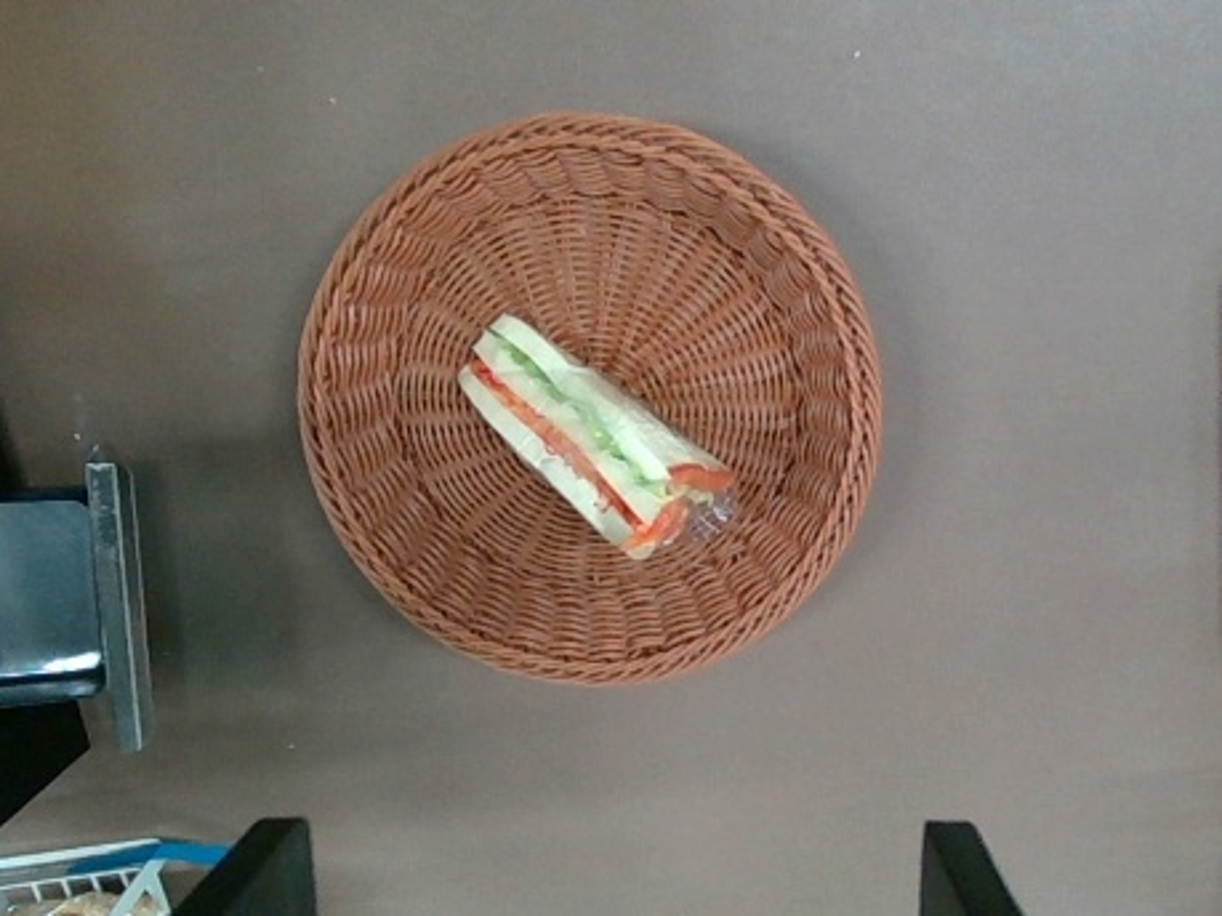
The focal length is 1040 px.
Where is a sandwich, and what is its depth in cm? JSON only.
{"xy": [600, 438], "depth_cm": 47.7}
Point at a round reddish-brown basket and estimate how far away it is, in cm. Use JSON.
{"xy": [403, 307], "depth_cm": 53.8}
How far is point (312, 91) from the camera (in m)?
0.521
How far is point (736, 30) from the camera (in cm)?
51.5
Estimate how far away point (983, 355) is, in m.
0.566
